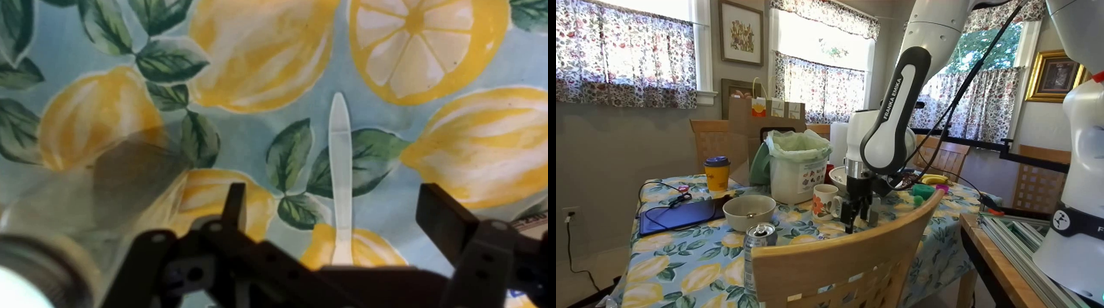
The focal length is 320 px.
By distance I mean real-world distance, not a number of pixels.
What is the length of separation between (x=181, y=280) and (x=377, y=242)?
122 mm

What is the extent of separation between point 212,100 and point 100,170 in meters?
0.064

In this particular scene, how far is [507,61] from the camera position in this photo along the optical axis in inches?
6.16

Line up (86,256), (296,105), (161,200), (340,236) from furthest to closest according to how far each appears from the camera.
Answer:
(340,236), (296,105), (161,200), (86,256)

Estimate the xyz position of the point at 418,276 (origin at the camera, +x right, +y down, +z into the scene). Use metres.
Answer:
(0.041, 0.035, 0.091)

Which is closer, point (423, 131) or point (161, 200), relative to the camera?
point (161, 200)

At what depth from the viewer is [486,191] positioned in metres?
0.178

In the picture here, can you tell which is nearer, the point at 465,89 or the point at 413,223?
the point at 465,89

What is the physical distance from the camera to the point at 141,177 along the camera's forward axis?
0.490ft

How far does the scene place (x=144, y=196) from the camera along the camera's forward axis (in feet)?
0.458

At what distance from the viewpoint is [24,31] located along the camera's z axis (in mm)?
168

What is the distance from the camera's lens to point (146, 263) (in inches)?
3.66

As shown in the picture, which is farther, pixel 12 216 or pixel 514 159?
pixel 514 159

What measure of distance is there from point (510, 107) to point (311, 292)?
15.2cm

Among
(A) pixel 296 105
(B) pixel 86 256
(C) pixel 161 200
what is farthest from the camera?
(A) pixel 296 105

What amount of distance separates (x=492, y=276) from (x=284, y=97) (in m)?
0.116

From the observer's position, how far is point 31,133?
0.600 ft

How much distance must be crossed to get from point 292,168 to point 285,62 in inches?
2.26

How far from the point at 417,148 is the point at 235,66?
10.6cm

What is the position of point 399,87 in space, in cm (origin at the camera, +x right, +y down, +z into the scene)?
(6.4, -3.4, 16.3)

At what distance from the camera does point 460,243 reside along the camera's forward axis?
127 mm

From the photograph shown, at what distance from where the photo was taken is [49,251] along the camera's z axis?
9.4cm

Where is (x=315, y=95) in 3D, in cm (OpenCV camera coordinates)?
(2.1, -3.0, 16.7)
